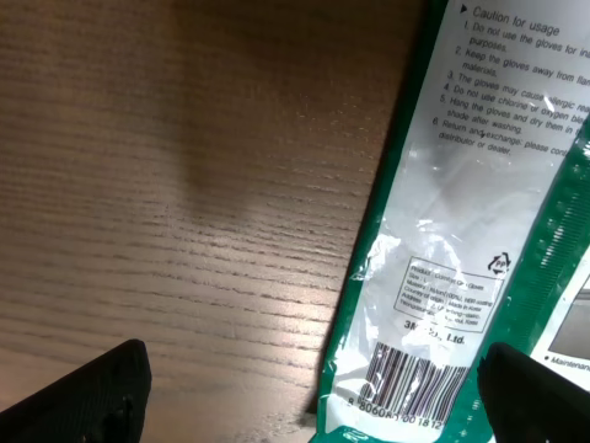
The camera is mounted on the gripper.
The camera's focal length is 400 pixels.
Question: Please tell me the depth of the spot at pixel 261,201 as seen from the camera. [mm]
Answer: 142

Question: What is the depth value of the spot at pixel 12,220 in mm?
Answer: 146

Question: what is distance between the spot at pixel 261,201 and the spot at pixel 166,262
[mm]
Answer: 43

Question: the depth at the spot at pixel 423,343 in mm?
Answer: 144

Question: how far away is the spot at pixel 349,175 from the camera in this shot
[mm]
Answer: 138

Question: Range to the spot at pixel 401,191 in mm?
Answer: 131

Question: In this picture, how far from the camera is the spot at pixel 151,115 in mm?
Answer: 132

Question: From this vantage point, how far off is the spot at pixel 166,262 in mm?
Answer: 150

